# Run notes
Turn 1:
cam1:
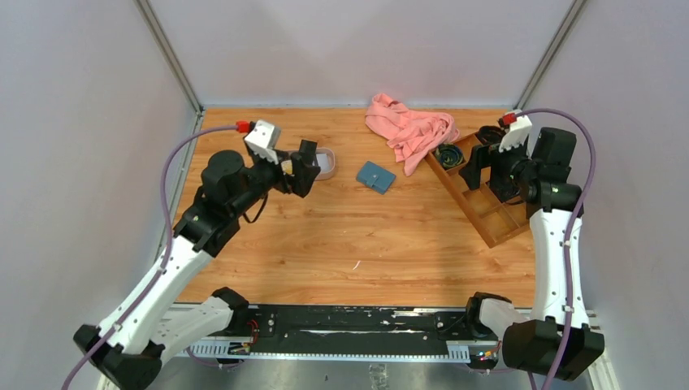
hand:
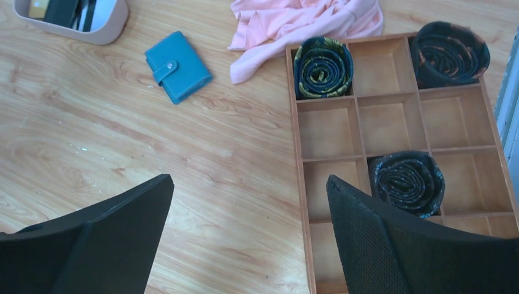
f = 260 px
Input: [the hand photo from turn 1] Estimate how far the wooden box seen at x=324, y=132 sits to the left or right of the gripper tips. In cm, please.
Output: right: 10.8 centimeters
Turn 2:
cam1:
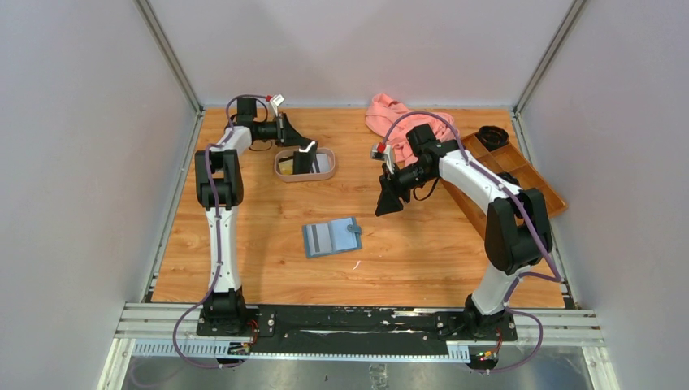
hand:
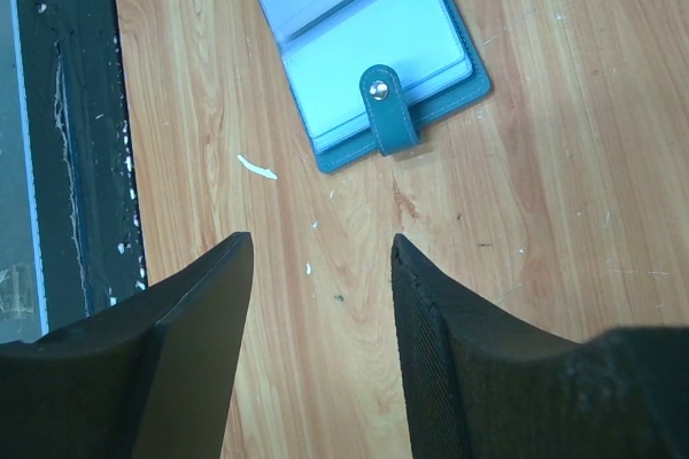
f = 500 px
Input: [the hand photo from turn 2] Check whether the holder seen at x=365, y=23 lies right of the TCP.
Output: yes
